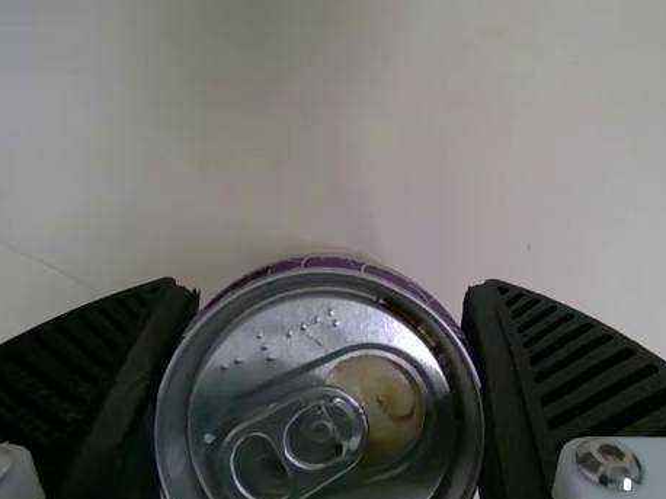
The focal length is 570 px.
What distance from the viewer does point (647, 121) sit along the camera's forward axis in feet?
0.821

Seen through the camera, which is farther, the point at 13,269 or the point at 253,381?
the point at 13,269

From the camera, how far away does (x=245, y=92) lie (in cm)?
26.1

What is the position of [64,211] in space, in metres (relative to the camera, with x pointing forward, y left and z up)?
(0.263, 0.121, 0.017)

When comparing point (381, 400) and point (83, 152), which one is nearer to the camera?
point (381, 400)

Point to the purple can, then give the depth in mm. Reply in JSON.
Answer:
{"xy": [317, 437], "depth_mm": 99}

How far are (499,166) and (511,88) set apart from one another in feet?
0.122

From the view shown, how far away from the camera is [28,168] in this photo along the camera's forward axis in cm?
26.5

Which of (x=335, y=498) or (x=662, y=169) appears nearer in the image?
(x=335, y=498)

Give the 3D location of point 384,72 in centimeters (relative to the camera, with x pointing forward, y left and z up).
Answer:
(25.8, -2.4, 8.1)

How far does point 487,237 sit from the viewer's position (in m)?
0.251

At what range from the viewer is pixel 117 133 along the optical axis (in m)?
0.264

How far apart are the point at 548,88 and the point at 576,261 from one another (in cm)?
8.0

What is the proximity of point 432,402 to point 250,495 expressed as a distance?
0.035m

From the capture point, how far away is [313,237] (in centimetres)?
25.5

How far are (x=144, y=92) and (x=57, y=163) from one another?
2.01 inches

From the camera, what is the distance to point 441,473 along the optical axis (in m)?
0.101

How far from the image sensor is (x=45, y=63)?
0.268m
